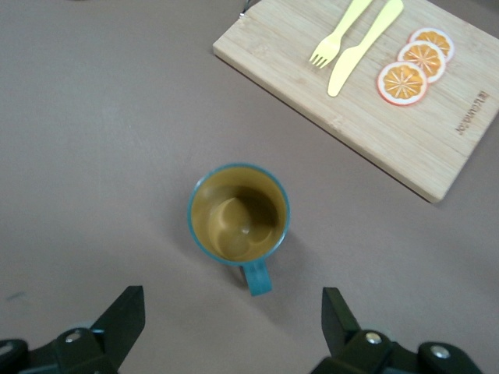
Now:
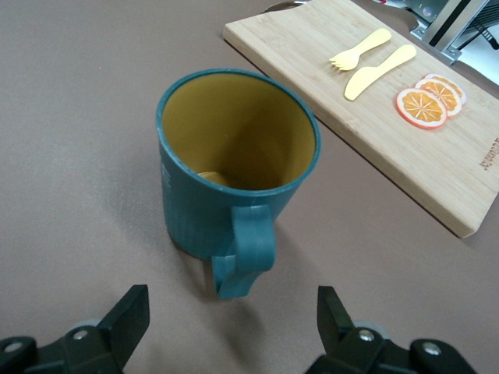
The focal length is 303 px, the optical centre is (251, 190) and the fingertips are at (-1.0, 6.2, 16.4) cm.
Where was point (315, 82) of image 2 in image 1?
[300, 86]
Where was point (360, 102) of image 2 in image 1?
[343, 95]
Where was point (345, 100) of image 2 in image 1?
[328, 98]
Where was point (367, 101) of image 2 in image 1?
[350, 91]
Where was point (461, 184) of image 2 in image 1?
[434, 157]
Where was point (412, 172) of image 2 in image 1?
[388, 158]
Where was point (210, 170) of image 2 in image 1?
[229, 198]
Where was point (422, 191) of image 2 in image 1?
[397, 173]
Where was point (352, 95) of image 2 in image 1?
[334, 91]
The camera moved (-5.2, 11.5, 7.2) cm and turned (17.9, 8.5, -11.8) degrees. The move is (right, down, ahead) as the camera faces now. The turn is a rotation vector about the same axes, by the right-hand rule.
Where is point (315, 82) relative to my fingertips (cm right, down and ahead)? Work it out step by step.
In image 1: (300, 86)
Lens distortion: small
Corrected for the turn = (300, 86) rotated by (-17.9, -8.5, 11.8) degrees = (263, 192)
Disparity in y = 192 - 82 = 110 px
Pixels from centre = 192 - 190 = 2 px
Depth = (focal length * move down - pixels from centre * move ahead) / disparity = (303 * 11.5 - 2 * 7.2) / 110 = (3484.5 - 14.4) / 110 = 3470.1 / 110 = 31.5 cm
Right of the camera = (x - centre x) * depth / focal length = (315 - 251) * 31.5 / 303 = 6.7 cm
Down from the camera = (y - centre y) * depth / focal length = (82 - 190) * 31.5 / 303 = -11.2 cm
From the fingertips = (right, down, depth) - fingertips = (6.7, -11.2, 31.5) - (-1.0, 6.2, 16.4) = (7.7, -17.4, 15.1) cm
Between the fingers? no
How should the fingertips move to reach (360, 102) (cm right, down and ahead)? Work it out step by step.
In image 1: (343, 95)
Lens distortion: small
Corrected for the turn = (343, 95) rotated by (-17.9, -8.5, 11.8) degrees = (300, 208)
Disparity in y = 208 - 102 = 106 px
Pixels from centre = 208 - 190 = 18 px
Depth = (focal length * move down - pixels from centre * move ahead) / disparity = (303 * 11.5 - 18 * 7.2) / 106 = (3484.5 - 129.6) / 106 = 3354.9 / 106 = 31.7 cm
Right of the camera = (x - centre x) * depth / focal length = (360 - 251) * 31.7 / 303 = 11.4 cm
Down from the camera = (y - centre y) * depth / focal length = (102 - 190) * 31.7 / 303 = -9.2 cm
From the fingertips = (right, down, depth) - fingertips = (11.4, -9.2, 31.7) - (-1.0, 6.2, 16.4) = (12.4, -15.4, 15.3) cm
Between the fingers? no
